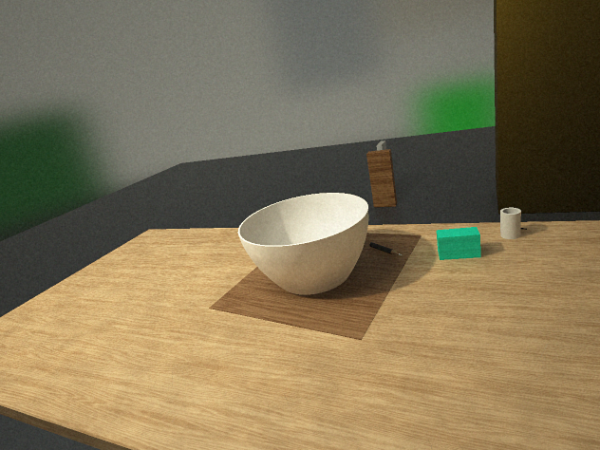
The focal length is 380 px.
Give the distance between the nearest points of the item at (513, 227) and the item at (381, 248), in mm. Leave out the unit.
206
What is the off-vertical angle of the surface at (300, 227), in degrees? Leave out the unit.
23
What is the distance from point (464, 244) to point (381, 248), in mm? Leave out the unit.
170
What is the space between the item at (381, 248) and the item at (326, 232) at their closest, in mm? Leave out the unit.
58
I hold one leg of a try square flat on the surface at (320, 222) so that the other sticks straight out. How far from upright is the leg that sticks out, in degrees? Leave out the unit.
68
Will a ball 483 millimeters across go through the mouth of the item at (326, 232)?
No.
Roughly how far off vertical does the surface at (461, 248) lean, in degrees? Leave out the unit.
0
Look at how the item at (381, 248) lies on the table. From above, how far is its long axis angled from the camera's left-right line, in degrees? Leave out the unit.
55
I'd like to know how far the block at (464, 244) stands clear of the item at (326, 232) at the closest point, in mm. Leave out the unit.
135
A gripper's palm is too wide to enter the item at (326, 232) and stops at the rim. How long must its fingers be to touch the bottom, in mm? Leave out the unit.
127
